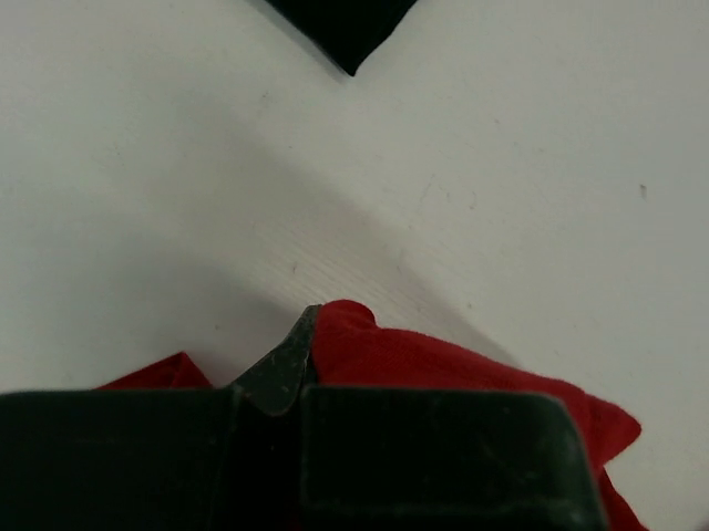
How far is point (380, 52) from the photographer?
0.848 ft

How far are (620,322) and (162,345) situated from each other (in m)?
0.29

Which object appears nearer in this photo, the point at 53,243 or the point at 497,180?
the point at 53,243

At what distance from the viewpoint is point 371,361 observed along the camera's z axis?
0.321 feet

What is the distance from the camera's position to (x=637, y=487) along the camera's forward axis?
0.961ft

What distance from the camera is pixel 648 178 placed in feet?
1.00

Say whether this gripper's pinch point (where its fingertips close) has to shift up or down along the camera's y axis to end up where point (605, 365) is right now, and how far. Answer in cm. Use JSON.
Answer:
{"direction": "down", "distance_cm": 4.8}

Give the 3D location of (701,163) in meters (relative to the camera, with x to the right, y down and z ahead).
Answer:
(0.262, -0.079, 0.317)

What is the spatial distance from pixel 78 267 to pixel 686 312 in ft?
1.28

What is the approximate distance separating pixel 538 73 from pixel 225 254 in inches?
9.20

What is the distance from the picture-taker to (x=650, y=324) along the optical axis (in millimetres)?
300

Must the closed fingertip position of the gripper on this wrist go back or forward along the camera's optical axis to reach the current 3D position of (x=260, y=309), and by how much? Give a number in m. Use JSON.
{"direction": "forward", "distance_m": 0.087}

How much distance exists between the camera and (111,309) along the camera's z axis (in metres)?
0.22

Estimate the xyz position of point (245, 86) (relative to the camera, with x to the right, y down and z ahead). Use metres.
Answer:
(-0.056, -0.101, 0.239)

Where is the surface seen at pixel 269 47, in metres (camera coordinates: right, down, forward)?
(-0.043, -0.125, 0.243)

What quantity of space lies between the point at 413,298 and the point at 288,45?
162 mm

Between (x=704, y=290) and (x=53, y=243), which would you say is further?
(x=704, y=290)

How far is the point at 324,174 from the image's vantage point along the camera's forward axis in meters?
0.25

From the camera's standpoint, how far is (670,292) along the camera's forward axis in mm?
306

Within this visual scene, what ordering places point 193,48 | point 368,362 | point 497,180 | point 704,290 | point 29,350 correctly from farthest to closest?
point 704,290 → point 497,180 → point 193,48 → point 29,350 → point 368,362

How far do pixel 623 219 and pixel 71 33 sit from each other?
1.152 ft

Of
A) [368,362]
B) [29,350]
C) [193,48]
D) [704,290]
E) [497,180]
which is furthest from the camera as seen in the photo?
[704,290]

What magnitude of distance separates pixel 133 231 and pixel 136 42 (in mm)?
100

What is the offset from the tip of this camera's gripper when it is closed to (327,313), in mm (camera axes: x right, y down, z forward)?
(-1, -3, -10)

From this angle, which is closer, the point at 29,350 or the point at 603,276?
the point at 29,350

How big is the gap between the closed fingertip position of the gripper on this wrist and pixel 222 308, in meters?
0.10

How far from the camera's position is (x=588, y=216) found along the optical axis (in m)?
0.29
